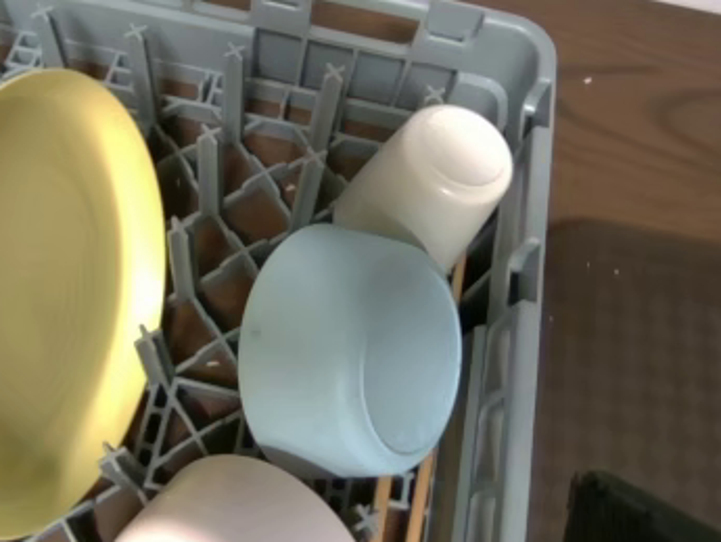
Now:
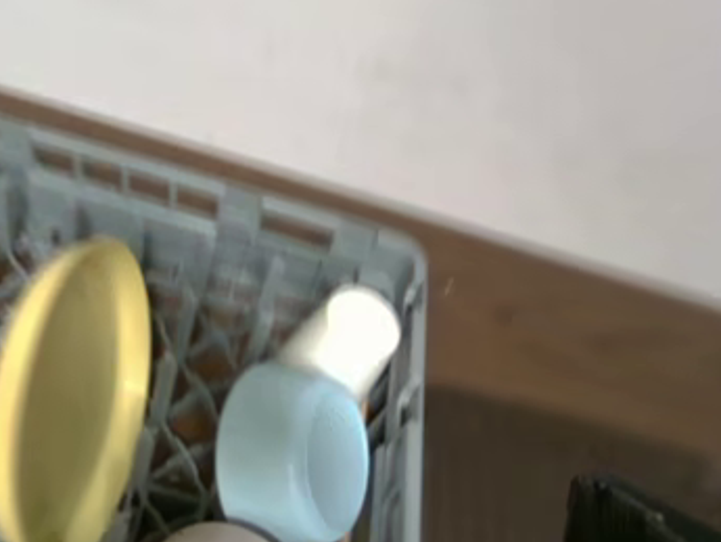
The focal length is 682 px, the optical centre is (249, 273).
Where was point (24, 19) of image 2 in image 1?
out of view
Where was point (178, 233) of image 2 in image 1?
[202, 36]
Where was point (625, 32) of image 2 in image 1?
out of view
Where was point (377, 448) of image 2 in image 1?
[474, 331]
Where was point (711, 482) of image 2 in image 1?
out of view
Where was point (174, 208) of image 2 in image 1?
[191, 1]
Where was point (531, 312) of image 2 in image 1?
[708, 106]
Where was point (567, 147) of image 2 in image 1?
out of view
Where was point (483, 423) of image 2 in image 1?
[629, 271]
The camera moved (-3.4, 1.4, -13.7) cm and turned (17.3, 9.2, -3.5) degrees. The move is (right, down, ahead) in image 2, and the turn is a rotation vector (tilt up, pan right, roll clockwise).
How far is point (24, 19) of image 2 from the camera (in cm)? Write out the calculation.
In image 1: out of view, so can't triangulate
Depth by eye ≈ 64.1 cm
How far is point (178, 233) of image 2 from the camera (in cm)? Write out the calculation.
In image 1: (202, 36)
Lens distortion: small
Without the rotation = (202, 36) rotated by (-17.3, -9.2, 3.5) degrees = (103, 243)
Disparity in x = 103 − 178 = -75 px
Pixels from centre = 103 − 249 = -146 px
Depth = (focal length × move right − pixels from centre × move ahead) / disparity = (682 × (-3.4) − (-146) × (-13.7)) / (-75) = (-2318.8 − 2000.2) / (-75) = -4319 / (-75) = 57.6 cm
